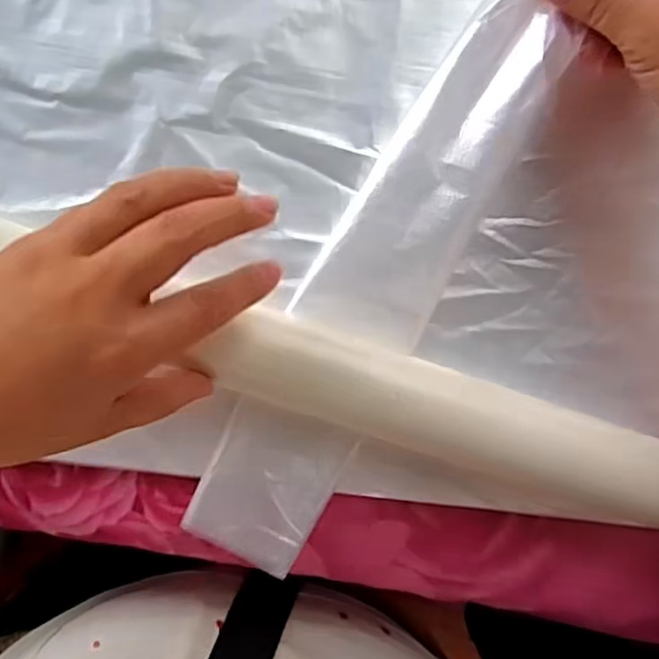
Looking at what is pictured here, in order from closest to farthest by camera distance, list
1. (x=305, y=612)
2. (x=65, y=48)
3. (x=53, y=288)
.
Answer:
(x=53, y=288)
(x=65, y=48)
(x=305, y=612)

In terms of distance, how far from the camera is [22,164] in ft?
0.976

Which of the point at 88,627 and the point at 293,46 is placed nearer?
the point at 293,46

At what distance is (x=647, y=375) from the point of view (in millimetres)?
335

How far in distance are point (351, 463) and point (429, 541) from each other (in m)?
0.059

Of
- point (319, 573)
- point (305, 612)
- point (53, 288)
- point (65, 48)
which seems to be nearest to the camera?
point (53, 288)

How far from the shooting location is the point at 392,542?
0.331 meters

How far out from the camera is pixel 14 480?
1.017 ft

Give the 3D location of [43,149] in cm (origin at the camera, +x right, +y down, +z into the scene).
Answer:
(-13.2, -8.3, 29.9)

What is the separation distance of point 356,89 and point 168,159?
9.2 cm

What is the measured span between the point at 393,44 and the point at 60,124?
0.517ft

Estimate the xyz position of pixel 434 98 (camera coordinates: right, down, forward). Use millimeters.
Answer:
(45, -100, 299)

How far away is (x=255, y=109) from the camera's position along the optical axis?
0.309m

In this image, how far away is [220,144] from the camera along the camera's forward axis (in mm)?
307

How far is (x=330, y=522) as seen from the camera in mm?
325

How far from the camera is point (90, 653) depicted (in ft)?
1.100

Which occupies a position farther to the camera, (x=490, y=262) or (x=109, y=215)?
(x=490, y=262)

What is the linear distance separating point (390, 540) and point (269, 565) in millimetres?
64

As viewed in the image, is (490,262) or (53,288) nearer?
(53,288)

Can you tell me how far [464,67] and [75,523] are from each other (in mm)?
278

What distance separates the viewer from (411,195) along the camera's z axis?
0.980 ft

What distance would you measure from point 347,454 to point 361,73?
0.177 metres

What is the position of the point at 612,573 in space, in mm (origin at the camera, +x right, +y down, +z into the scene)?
(140, 122, 341)
